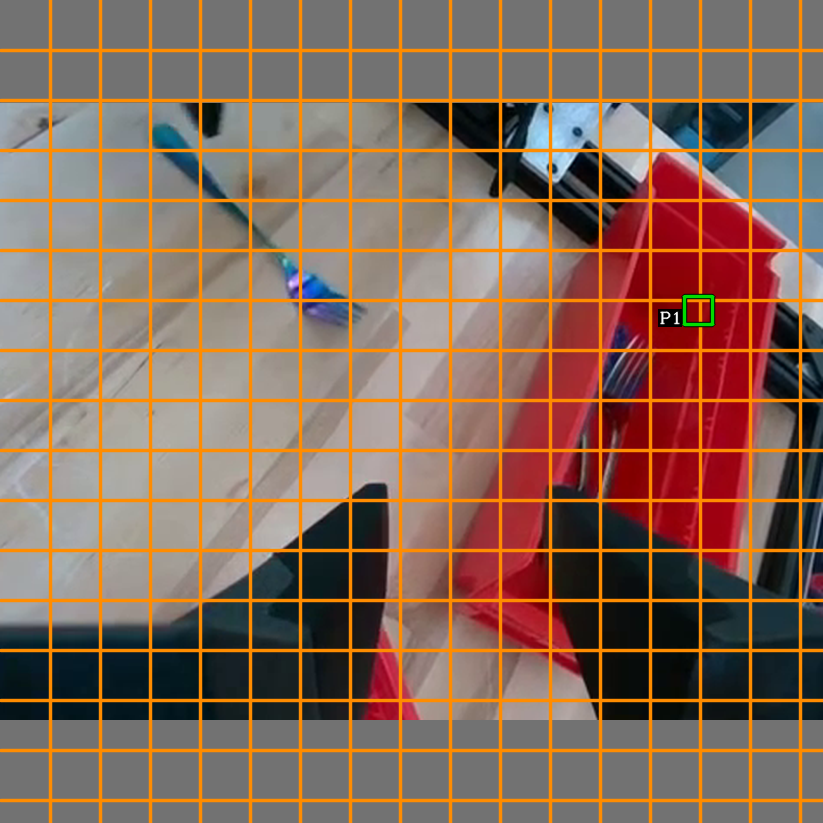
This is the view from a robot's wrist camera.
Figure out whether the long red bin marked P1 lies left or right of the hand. Right
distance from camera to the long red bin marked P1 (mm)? 406mm
